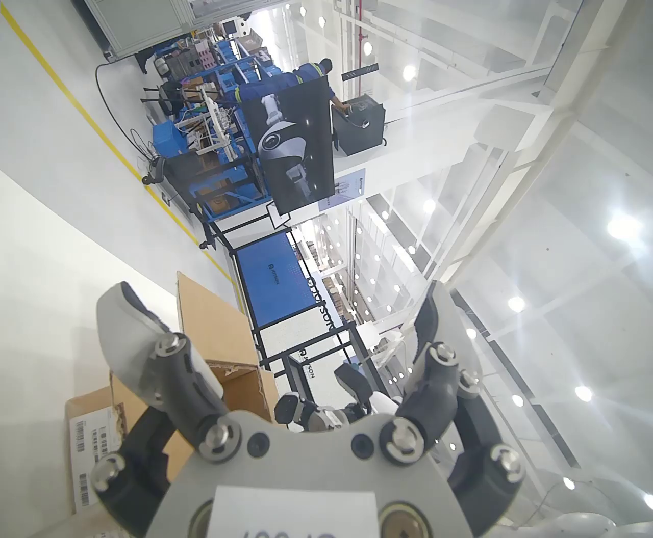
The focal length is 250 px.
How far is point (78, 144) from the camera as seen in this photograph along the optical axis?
140.8cm

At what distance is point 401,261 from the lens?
7.17 meters

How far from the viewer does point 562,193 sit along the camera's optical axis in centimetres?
502.7

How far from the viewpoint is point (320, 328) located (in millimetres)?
3420

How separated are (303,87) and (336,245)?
16.598 ft

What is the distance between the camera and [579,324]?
5137 mm

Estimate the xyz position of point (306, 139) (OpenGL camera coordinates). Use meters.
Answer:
(-0.060, 1.410, -2.537)

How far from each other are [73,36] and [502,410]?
11224 millimetres

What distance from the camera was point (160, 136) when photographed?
268.5cm

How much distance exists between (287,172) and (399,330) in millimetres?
6308

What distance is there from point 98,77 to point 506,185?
695.0 centimetres

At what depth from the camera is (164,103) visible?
3132 mm

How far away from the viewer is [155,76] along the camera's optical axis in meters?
3.66

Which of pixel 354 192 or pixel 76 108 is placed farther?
pixel 354 192

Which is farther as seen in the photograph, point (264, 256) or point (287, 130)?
point (264, 256)

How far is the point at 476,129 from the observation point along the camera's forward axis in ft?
14.04

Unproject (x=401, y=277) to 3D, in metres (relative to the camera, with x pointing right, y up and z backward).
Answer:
(2.688, -0.119, -7.298)

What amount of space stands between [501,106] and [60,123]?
5.65 m

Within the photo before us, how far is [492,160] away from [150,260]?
23.145 feet

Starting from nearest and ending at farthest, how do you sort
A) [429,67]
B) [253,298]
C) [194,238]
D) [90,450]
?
[90,450], [194,238], [253,298], [429,67]

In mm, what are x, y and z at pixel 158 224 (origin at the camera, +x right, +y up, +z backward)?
(-1344, 426, -2105)

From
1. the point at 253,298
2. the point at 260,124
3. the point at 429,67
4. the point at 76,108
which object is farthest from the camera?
the point at 429,67

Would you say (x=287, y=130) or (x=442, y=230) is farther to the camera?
(x=442, y=230)
